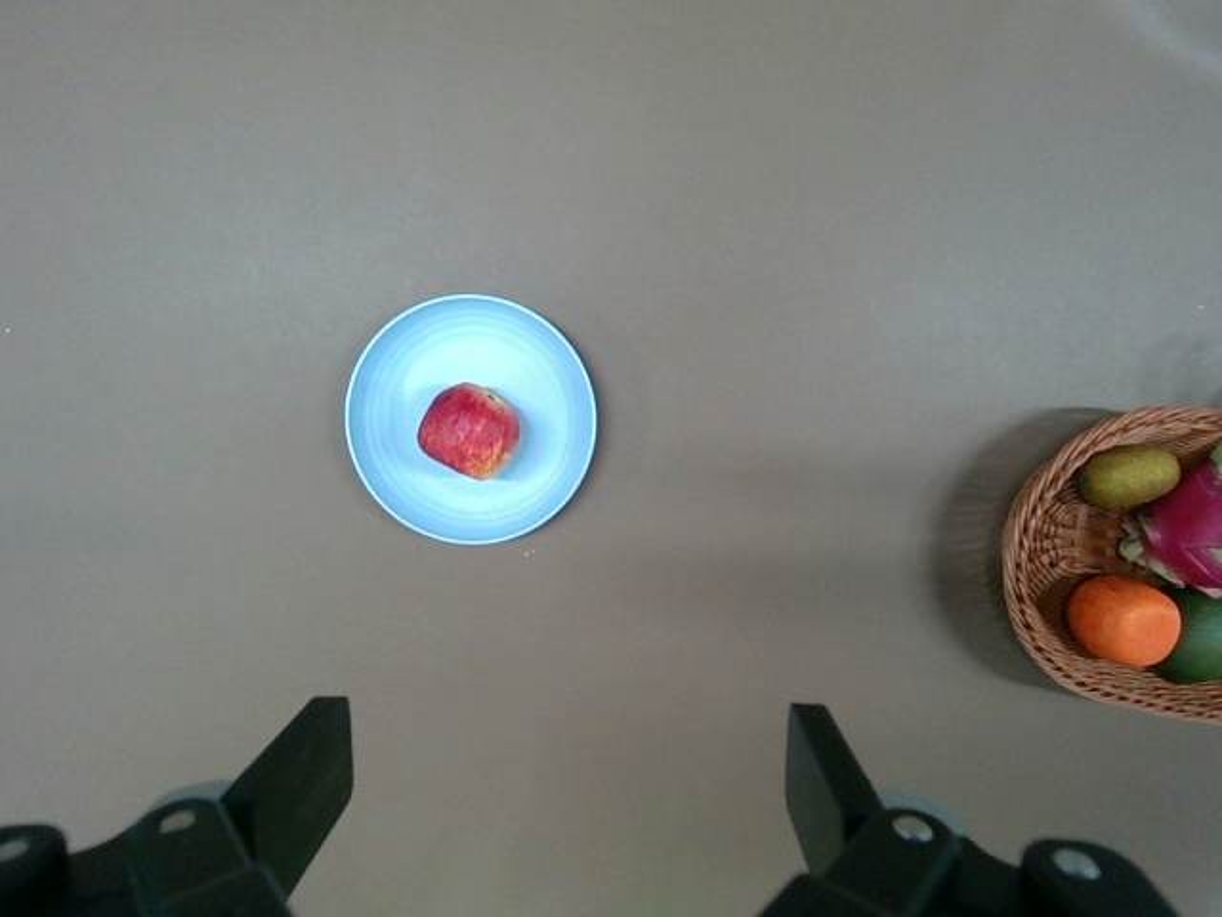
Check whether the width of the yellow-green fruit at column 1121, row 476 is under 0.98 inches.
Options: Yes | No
No
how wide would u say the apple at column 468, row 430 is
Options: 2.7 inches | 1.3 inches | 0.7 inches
2.7 inches
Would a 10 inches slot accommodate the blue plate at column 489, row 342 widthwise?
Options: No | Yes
Yes
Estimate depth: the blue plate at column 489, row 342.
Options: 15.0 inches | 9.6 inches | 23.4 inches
23.4 inches
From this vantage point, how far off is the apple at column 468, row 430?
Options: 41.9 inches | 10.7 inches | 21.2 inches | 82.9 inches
21.2 inches
